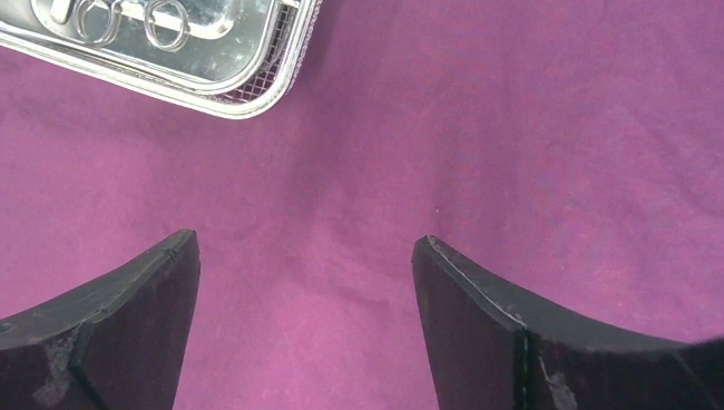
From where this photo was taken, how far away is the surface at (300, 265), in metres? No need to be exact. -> About 0.29 metres
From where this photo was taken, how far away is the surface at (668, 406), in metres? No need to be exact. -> About 0.05 metres
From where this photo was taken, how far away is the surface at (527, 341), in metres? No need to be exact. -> About 0.08 metres
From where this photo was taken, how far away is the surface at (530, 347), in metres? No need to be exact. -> About 0.08 metres
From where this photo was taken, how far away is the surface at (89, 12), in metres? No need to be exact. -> About 0.26 metres
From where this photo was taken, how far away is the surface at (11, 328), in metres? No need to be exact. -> About 0.07 metres
